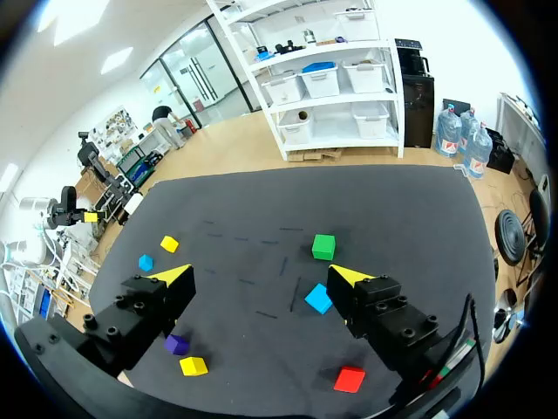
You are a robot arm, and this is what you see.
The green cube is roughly 3.6 cm across.
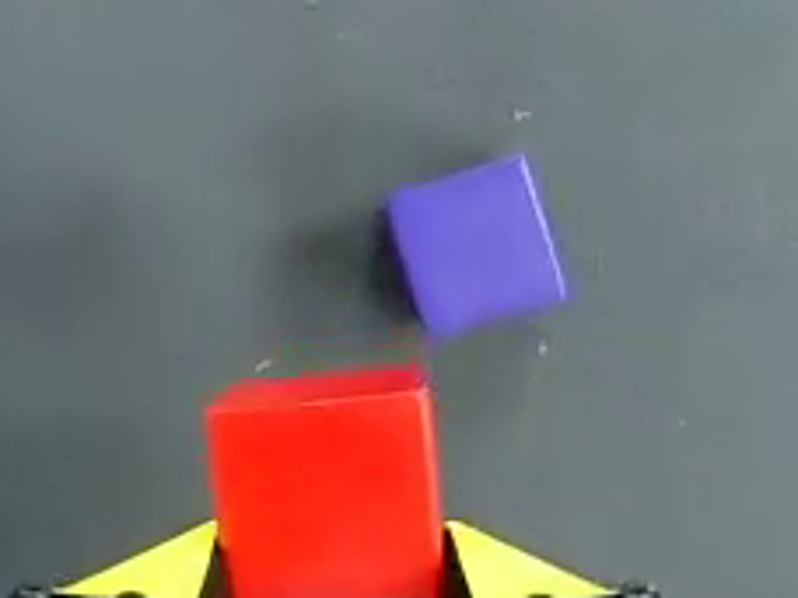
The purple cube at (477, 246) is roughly 3.1 cm across.
